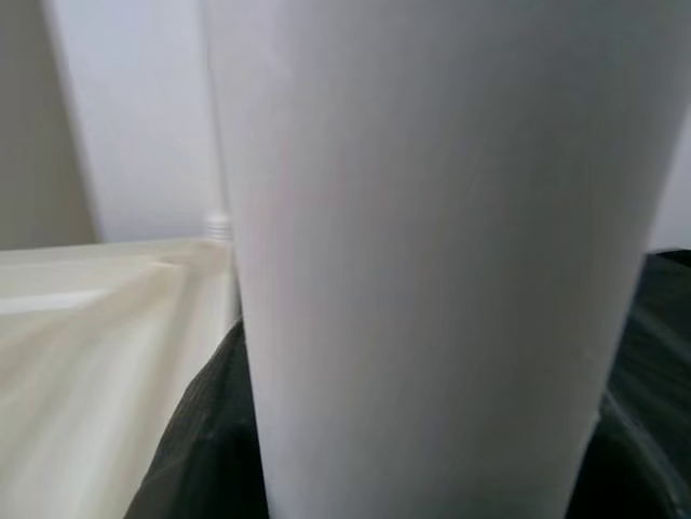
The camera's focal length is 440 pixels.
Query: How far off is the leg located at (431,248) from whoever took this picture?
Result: It's roughly 1.8 in from the lens.
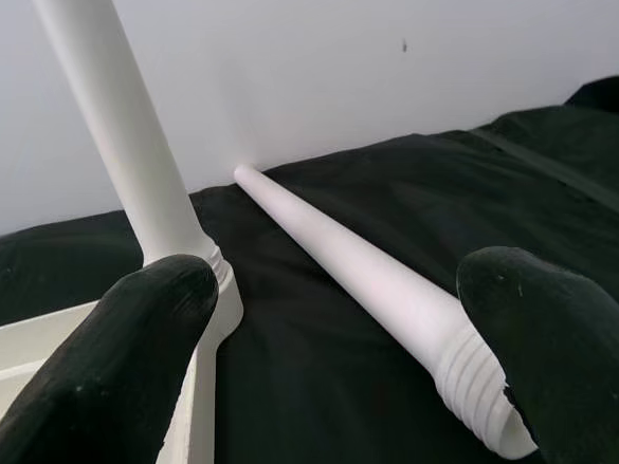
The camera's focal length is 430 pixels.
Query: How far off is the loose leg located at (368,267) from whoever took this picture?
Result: It's roughly 9.9 in from the lens.
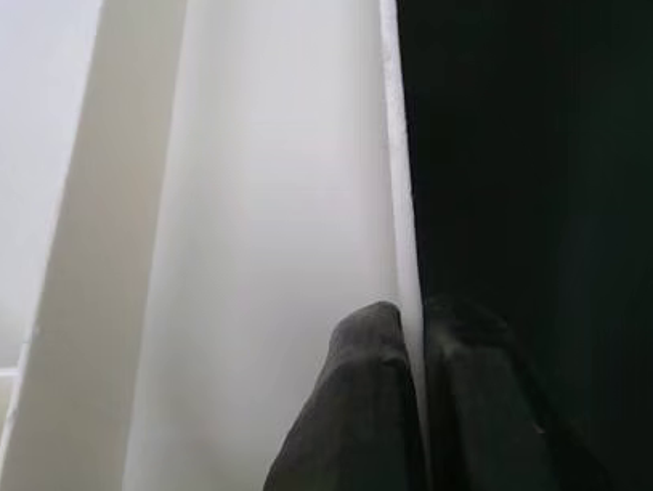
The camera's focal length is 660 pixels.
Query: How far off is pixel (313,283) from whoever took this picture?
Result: It's roughly 5.2 in from the lens.
